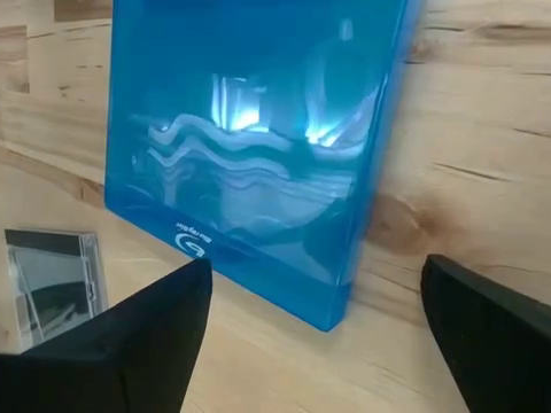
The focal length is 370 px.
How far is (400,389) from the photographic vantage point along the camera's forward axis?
118 mm

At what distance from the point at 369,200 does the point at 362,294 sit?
0.032 metres

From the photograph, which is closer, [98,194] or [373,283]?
[373,283]

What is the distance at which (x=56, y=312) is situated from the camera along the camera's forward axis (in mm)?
256

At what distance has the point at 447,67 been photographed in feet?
0.323

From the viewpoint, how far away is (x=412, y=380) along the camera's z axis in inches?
4.55

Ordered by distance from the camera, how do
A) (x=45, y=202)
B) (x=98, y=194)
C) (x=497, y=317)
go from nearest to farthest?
(x=497, y=317)
(x=98, y=194)
(x=45, y=202)

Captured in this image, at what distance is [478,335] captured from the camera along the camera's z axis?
7.9 cm

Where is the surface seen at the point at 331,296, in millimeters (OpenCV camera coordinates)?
(19, 31, 126)

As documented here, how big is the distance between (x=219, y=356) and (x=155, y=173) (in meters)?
0.090

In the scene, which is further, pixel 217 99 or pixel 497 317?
pixel 217 99

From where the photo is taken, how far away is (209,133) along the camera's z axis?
0.505 ft

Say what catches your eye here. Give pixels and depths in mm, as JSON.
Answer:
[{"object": "silvery case", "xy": [55, 286], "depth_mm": 252}]

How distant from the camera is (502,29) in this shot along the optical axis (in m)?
0.090

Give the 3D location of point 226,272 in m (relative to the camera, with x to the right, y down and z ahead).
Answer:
(-0.020, 0.027, 0.155)

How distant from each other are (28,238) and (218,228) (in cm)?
19.2

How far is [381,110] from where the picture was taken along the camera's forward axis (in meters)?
0.109

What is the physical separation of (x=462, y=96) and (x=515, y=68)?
13 mm
